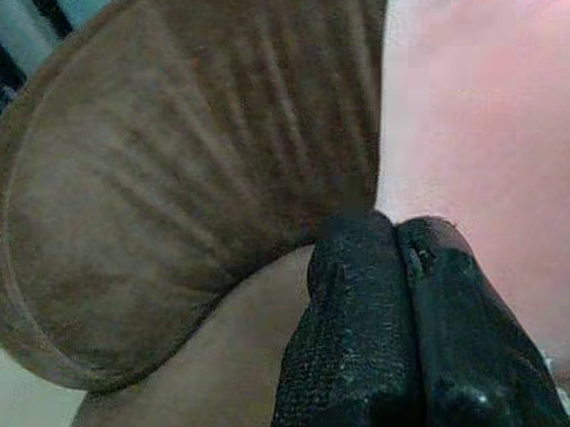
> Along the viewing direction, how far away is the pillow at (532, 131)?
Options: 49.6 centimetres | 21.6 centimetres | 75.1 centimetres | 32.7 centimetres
32.7 centimetres
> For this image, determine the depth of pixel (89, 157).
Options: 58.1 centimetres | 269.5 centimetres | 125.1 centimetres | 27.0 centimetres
58.1 centimetres
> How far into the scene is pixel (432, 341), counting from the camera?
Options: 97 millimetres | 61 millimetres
61 millimetres
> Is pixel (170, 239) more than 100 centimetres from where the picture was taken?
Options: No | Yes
No
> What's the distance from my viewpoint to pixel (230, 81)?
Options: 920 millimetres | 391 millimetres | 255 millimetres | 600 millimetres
600 millimetres
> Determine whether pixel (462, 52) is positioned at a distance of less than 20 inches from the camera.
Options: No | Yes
Yes
